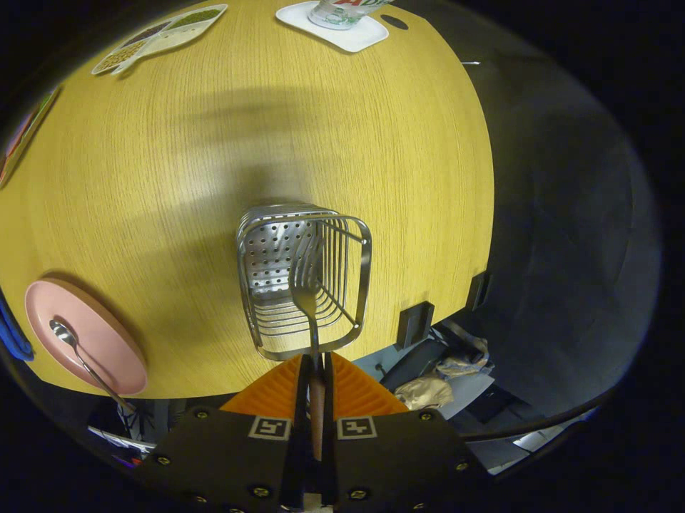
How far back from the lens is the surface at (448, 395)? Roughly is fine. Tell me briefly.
The camera is separated from the surface at (448, 395) by 92 cm.
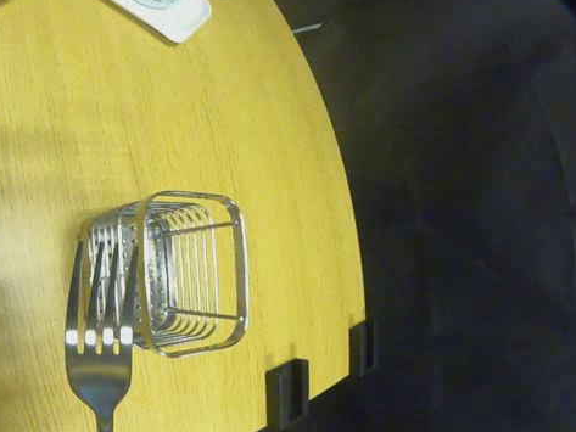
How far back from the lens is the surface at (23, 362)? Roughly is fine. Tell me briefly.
The camera is separated from the surface at (23, 362) by 21 cm.
